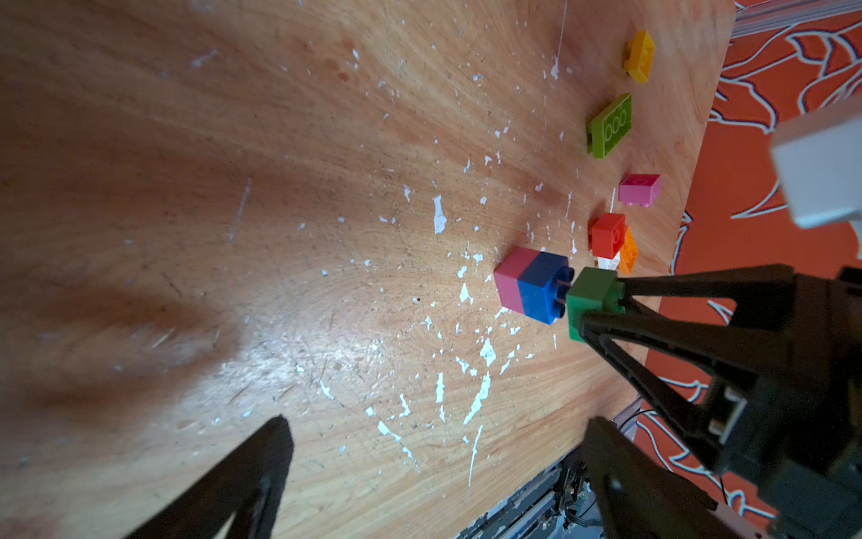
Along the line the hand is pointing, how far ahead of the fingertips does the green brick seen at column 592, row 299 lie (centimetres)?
8.0 cm

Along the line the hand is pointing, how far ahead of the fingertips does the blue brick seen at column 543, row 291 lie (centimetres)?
9.4 cm

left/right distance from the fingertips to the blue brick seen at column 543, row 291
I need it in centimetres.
right by 6.5 cm

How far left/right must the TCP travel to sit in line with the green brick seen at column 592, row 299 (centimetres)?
right by 8.8 cm

